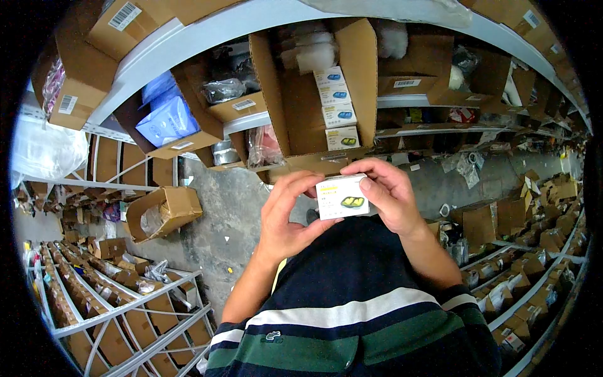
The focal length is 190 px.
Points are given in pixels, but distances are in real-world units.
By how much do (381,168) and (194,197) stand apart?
1.508m

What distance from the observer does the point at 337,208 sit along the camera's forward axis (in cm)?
23.4

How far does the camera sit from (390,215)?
0.685ft

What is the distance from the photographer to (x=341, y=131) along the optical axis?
14.22 inches

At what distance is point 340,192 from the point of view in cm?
22.9

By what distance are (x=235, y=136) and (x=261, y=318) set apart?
1.552 feet

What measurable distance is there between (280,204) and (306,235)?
5.7 cm

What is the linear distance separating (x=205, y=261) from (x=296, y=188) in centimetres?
169.6

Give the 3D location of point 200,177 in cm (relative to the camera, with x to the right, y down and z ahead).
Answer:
(-90.3, -6.1, 149.3)

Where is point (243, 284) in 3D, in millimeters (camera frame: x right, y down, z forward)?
(-107, 174, 293)

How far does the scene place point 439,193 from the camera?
1.290m

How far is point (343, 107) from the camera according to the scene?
1.212 ft

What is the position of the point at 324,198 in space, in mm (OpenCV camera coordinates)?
(24, 16, 230)

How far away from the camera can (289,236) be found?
0.778ft

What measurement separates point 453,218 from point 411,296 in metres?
1.402

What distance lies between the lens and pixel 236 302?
11.59 inches

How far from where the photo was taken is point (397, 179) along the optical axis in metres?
0.220
